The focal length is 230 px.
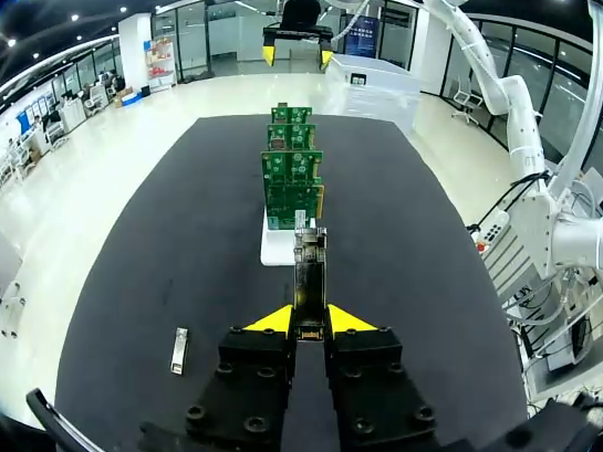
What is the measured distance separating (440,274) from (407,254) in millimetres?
63

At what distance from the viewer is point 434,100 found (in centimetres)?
462.7

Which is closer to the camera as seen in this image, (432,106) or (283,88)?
(283,88)

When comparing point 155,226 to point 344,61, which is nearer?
point 155,226

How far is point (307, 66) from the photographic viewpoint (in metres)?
4.605

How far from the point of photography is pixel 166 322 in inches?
9.62

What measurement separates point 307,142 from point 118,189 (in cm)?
227.4

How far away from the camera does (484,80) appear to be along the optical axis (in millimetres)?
448

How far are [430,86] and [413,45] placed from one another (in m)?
1.126

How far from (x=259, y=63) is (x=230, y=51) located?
792mm

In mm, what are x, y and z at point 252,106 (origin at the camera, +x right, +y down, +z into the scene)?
(-716, -1691, 2960)

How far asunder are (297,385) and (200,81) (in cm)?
615.0

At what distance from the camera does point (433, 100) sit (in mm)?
4549

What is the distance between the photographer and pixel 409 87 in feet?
6.692

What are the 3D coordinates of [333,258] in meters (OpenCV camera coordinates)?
(0.045, 0.045, 0.325)

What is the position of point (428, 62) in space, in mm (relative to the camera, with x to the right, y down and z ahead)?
(2879, -3802, 3792)

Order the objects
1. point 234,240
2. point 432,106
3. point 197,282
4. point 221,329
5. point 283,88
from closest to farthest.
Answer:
point 221,329
point 197,282
point 234,240
point 283,88
point 432,106

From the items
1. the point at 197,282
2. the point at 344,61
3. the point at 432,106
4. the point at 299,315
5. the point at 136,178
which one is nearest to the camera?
the point at 299,315

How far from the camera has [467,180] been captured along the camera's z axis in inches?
79.77

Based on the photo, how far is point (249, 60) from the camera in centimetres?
432.5

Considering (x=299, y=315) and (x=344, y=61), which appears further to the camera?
(x=344, y=61)

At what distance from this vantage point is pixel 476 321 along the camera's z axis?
24.1cm

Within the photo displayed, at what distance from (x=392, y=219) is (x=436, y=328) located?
0.203 m
